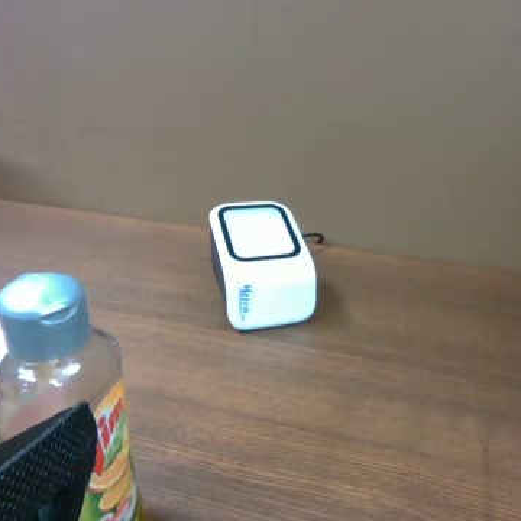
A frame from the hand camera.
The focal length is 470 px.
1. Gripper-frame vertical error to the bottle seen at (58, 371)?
It's 4.6 cm down in the gripper's frame.
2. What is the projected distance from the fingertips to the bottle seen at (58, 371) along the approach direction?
The bottle seen at (58, 371): 7.7 cm.
